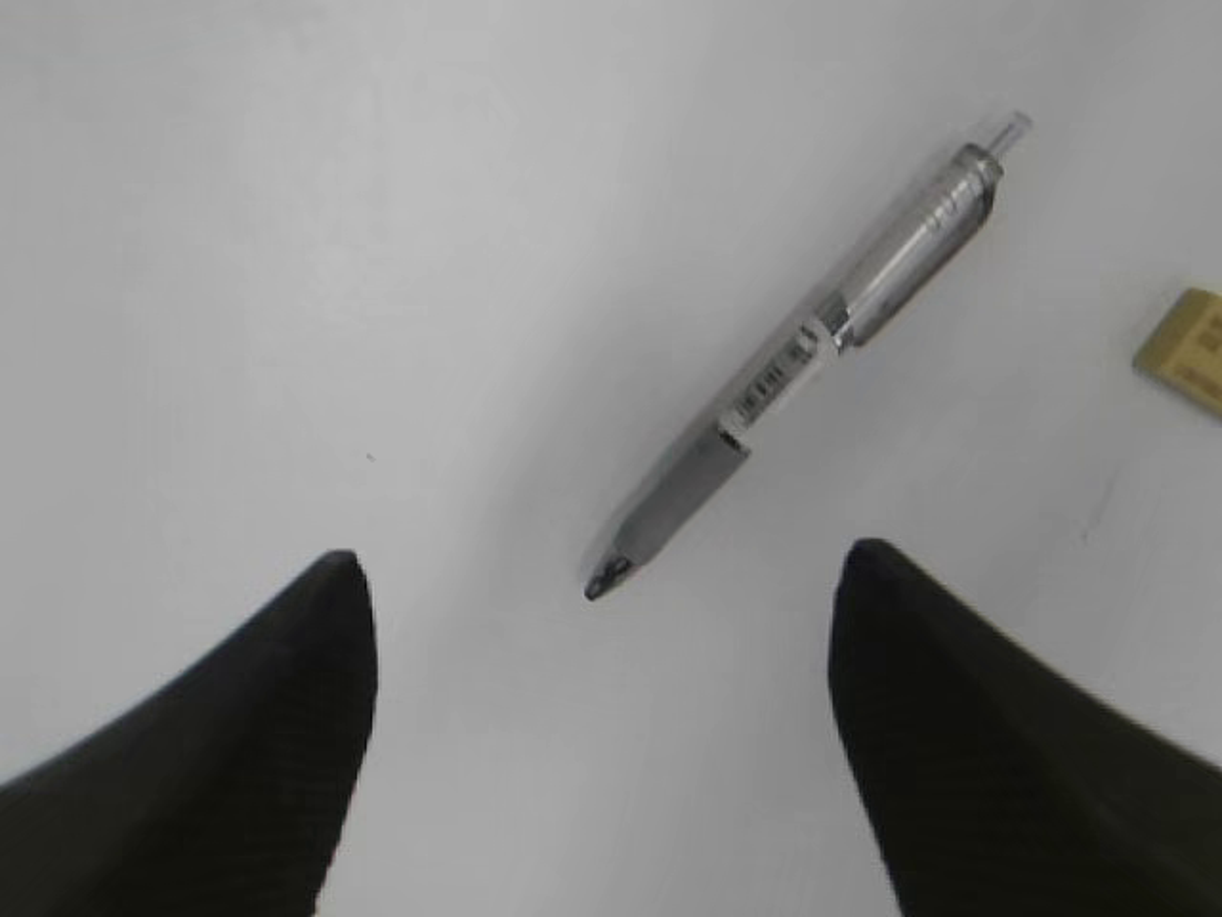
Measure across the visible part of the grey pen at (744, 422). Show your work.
Physical size ~ 14.2 cm
Opposite edges: (587, 586), (1030, 127)
Size in pixels = sqrt((1030 - 587)**2 + (586 - 127)**2) = 638 px
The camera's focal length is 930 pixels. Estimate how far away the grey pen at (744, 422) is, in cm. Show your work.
Depth = focal length * physical size / size in pixels = 930 * 14.2 / 638 = 20.7 cm
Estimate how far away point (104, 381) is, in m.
0.217
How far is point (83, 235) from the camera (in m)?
0.206
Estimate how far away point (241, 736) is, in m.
0.082
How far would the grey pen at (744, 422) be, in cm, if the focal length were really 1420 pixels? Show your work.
Depth = focal length * physical size / size in pixels = 1420 * 14.2 / 638 = 31.6 cm
